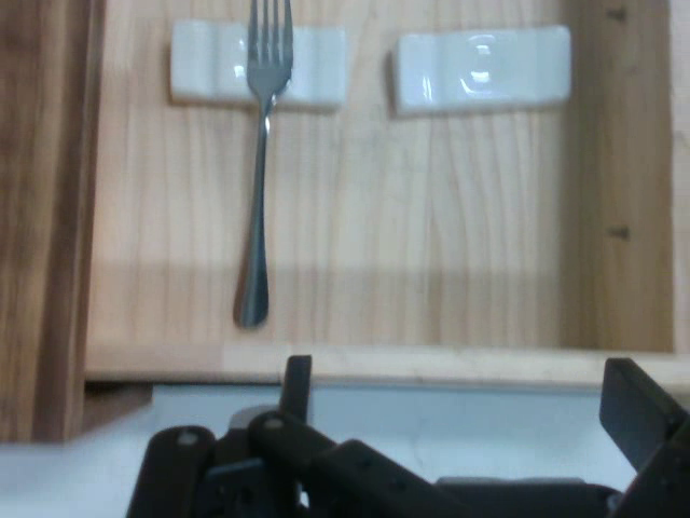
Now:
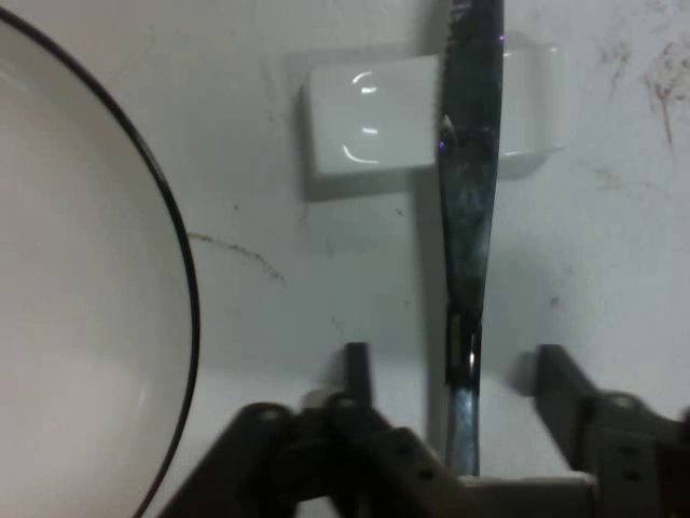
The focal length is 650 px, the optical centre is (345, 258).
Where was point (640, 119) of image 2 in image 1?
out of view
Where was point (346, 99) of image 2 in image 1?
out of view
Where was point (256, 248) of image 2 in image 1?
out of view
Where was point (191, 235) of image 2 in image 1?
out of view
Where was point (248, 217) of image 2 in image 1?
out of view
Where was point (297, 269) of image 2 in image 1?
out of view
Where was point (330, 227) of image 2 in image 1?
out of view
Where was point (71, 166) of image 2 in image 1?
out of view
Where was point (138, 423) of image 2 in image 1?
out of view
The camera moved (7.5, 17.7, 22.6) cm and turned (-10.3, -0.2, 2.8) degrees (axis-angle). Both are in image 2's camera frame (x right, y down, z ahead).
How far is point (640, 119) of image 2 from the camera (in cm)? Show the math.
In image 1: out of view, so can't triangulate
Estimated depth ≈ 19.7 cm
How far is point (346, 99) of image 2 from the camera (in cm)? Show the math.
In image 1: out of view, so can't triangulate
Estimated depth ≈ 17.9 cm
